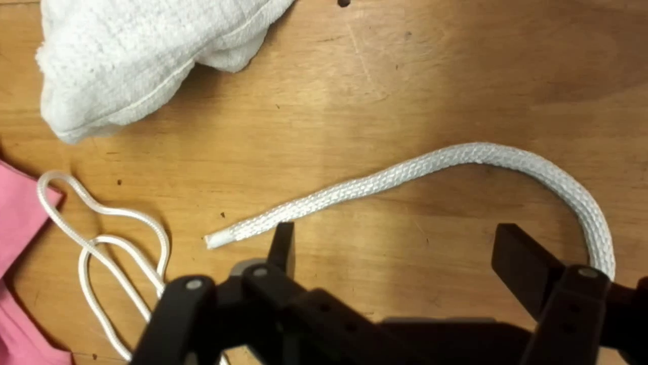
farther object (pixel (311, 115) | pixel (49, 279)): Pixel (49, 279)
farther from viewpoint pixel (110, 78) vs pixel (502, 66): Pixel (502, 66)
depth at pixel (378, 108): 25.8 cm
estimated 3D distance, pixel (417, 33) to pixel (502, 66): 5.9 cm
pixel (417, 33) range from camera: 24.4 cm
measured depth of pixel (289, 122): 27.1 cm
